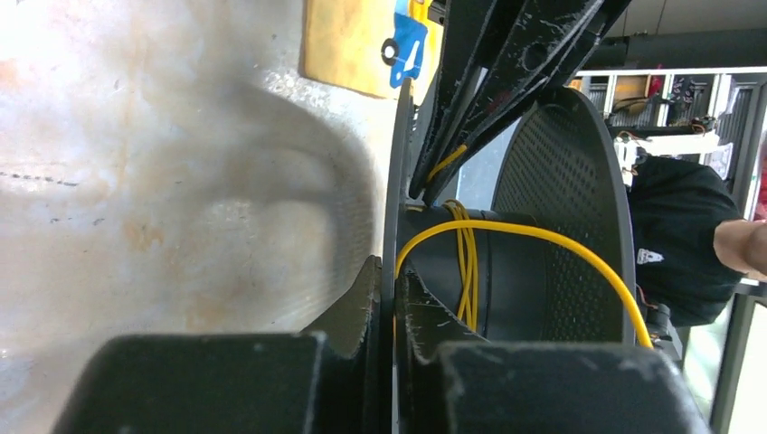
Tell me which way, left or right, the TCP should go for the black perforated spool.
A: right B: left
A
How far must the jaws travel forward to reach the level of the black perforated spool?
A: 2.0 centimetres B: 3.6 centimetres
B
